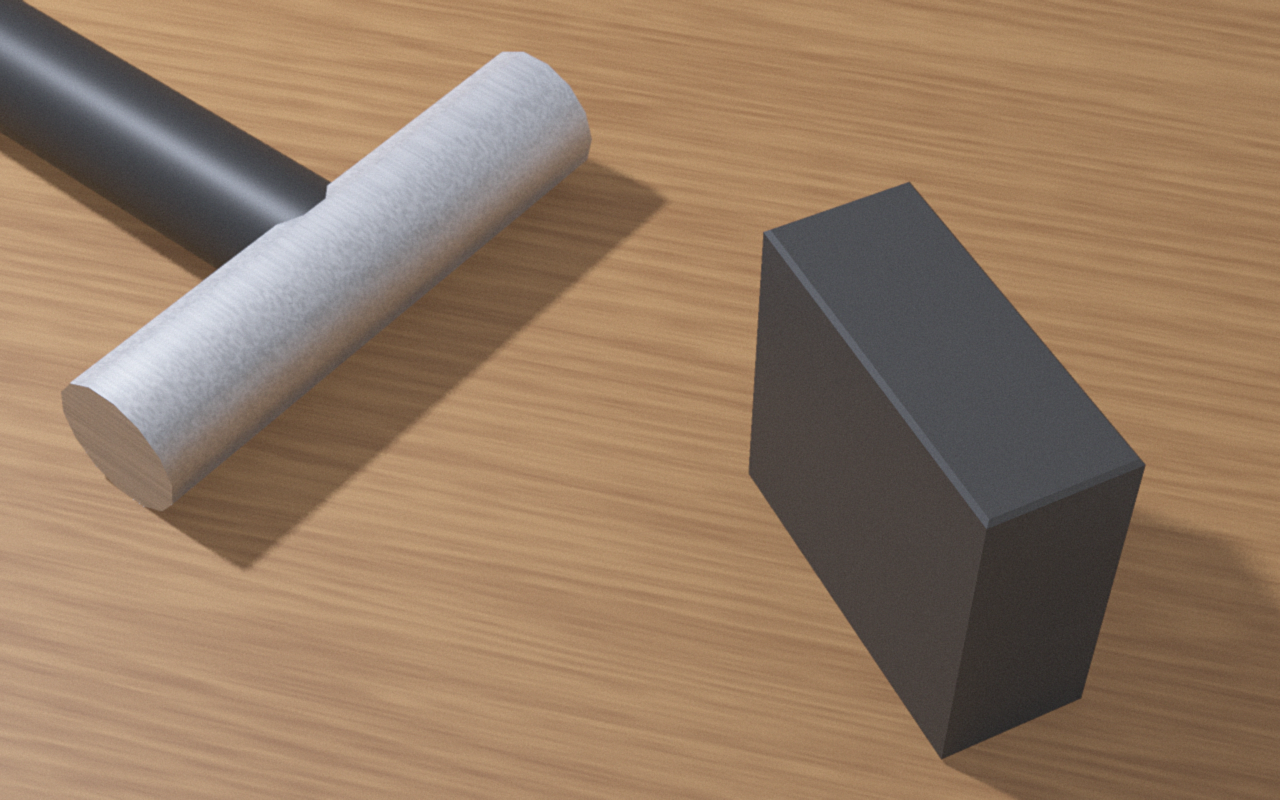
Can you tell how far point column 178, row 579 is from the camera? Roughly is fine.
=> 36 centimetres.
What's the depth of the hammer at column 266, row 235 in this frame? Roughly is fine.
=> 38 centimetres.
Point column 802, row 551 is how far from the camera? Roughly is fine.
=> 37 centimetres.
How far does the camera sit from the box at column 935, row 466? Roughly is fine.
=> 30 centimetres.
